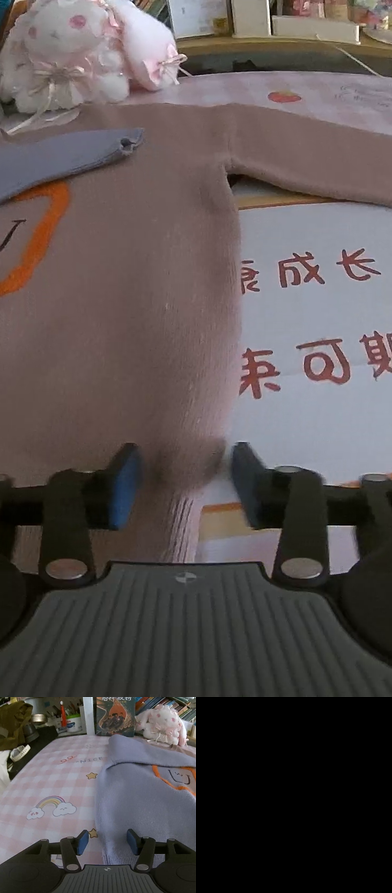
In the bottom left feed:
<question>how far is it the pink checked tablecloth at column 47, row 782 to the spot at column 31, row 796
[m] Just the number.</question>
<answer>0.052</answer>
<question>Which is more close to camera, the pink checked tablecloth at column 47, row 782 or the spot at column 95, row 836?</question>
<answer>spot at column 95, row 836</answer>
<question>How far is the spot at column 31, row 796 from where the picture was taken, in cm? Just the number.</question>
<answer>24.3</answer>
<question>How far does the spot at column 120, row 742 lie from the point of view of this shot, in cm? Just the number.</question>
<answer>32.4</answer>
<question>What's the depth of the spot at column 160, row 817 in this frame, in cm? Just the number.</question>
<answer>16.3</answer>
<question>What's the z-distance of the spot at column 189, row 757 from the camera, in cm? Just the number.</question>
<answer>28.0</answer>
